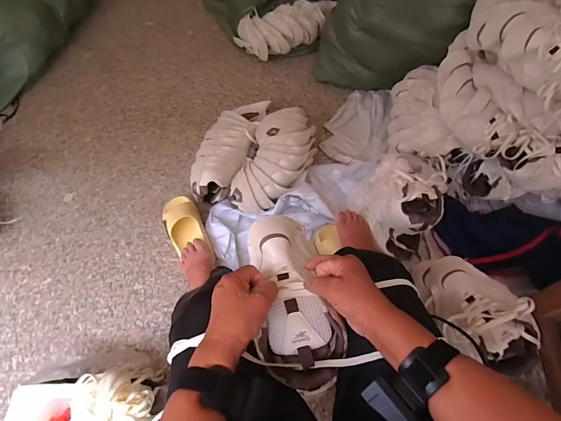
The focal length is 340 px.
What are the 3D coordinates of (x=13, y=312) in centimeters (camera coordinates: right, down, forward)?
(-71.0, 27.1, 87.6)

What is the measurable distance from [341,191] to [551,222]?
52.9 cm

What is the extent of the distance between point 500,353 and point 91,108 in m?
1.43

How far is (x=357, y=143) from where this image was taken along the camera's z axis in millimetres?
1148

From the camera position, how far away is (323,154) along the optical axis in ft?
3.77

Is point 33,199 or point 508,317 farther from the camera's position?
point 33,199

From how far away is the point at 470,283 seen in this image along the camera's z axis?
0.65 meters

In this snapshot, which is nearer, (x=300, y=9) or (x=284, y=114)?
(x=284, y=114)

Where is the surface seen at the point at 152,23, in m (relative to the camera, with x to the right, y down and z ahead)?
(-0.617, -0.899, 1.607)

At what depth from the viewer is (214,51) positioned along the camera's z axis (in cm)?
143.3

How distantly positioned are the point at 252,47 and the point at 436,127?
801mm

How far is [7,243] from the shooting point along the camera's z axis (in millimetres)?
978

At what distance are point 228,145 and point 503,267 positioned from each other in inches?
31.34

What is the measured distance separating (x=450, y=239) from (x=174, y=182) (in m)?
0.83

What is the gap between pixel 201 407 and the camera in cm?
30.2

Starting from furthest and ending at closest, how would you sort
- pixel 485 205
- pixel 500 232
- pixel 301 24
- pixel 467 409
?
pixel 301 24 → pixel 485 205 → pixel 500 232 → pixel 467 409

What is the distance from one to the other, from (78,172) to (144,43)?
72.4 centimetres

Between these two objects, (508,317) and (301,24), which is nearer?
(508,317)

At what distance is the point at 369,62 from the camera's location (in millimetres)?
1121

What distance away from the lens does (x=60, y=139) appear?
46.43 inches

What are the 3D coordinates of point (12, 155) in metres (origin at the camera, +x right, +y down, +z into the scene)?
(-0.927, -0.190, 1.139)

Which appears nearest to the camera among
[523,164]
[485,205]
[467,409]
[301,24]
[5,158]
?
[467,409]

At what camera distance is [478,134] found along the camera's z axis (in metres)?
0.80
